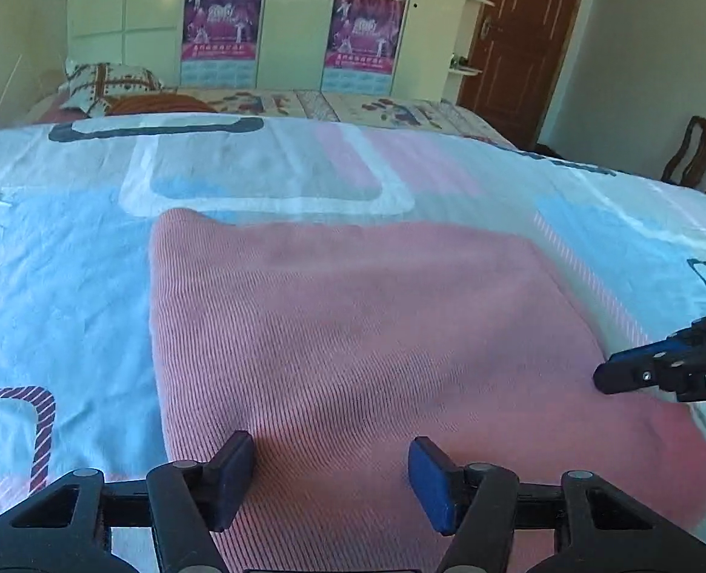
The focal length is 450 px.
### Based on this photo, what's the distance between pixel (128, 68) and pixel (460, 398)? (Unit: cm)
~170.1 centimetres

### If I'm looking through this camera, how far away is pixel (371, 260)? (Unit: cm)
~24.7 centimetres

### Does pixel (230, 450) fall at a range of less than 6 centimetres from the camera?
No

